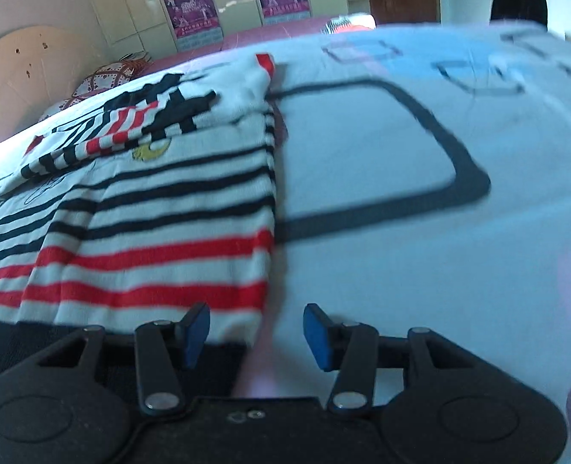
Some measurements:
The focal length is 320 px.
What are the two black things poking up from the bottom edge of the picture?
They are the fingers of the gripper.

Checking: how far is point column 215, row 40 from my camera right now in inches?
about 91.5 inches

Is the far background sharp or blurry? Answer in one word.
Blurry

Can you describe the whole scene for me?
A piece of striped fabric lies on a pale blue, patterned cloth surface, filling much of the left side. Two black gripper fingers reach in from the bottom edge. Some patterned items can be seen along the far edge.

